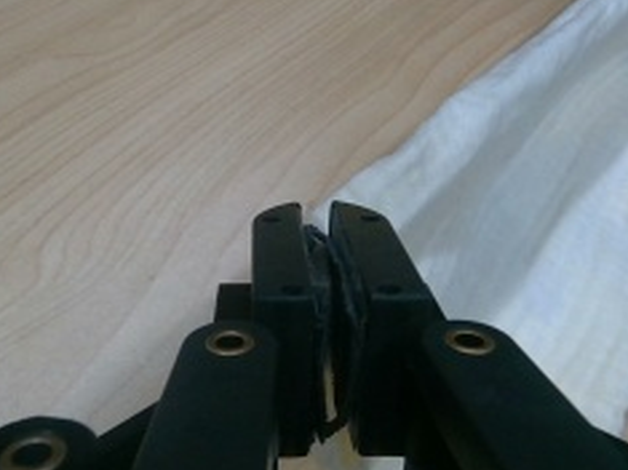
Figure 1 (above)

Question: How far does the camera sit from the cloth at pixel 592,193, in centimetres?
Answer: 22.9 cm

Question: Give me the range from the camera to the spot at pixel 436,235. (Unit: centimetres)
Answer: 20.1 cm

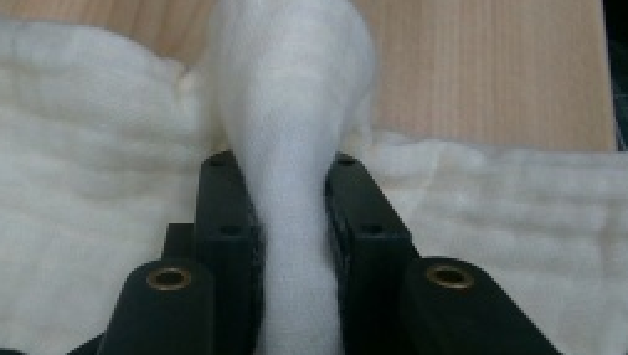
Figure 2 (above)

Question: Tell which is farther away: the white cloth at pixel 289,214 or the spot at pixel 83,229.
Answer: The spot at pixel 83,229

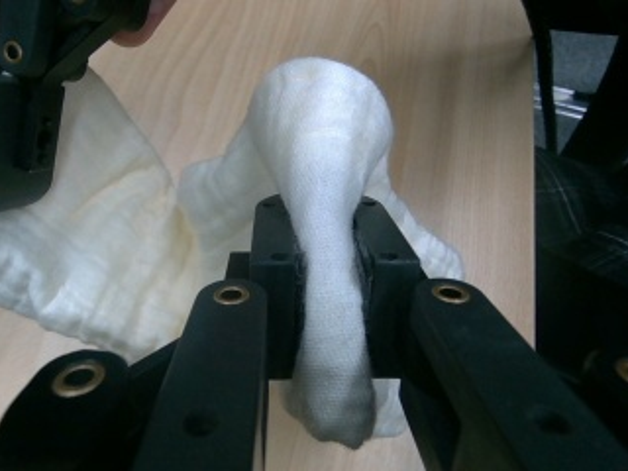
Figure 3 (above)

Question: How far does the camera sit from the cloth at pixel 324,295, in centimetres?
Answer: 7.9 cm

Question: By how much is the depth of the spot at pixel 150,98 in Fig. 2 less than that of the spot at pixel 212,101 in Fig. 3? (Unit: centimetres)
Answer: 17.7 cm

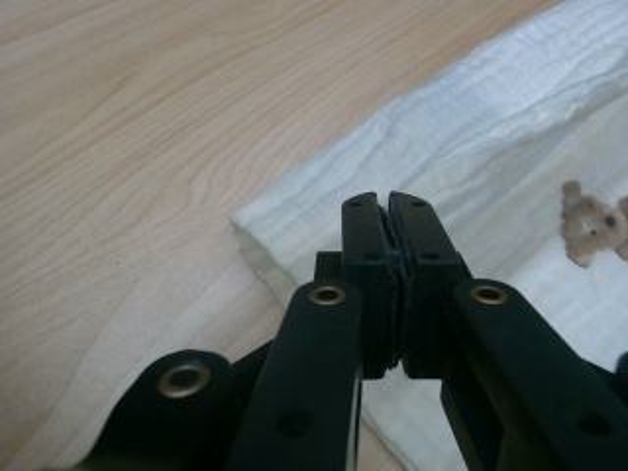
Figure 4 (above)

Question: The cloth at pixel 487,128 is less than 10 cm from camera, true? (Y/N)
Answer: N

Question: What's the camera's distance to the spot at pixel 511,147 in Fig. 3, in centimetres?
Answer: 28.3 cm

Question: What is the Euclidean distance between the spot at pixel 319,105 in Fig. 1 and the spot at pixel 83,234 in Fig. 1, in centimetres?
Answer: 10.6 cm

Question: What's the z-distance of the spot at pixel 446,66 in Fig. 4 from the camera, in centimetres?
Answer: 21.8 cm

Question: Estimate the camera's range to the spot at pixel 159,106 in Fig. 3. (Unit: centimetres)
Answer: 27.4 cm

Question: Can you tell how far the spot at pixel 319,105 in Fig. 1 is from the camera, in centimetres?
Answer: 23.8 cm

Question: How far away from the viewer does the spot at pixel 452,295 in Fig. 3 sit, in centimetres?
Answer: 7.5 cm

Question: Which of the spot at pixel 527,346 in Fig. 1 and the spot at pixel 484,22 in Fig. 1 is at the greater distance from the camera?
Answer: The spot at pixel 484,22 in Fig. 1

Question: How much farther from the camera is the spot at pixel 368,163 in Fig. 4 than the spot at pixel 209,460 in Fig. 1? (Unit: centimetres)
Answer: 13.4 cm

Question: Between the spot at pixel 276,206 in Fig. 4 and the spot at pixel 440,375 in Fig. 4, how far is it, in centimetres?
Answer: 11.3 cm

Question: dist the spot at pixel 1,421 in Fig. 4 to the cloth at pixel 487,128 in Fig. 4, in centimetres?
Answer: 22.0 cm

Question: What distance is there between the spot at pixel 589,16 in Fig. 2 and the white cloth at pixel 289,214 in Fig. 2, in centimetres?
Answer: 13.0 cm

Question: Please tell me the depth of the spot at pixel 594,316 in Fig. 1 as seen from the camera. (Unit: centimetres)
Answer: 20.0 cm

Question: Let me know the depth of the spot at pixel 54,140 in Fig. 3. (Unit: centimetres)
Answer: 11.0 cm

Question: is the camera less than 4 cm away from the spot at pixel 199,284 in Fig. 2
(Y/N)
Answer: N

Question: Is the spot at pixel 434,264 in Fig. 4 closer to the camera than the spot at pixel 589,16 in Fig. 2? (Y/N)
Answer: Y

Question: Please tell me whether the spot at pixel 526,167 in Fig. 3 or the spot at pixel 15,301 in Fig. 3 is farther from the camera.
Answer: The spot at pixel 526,167 in Fig. 3

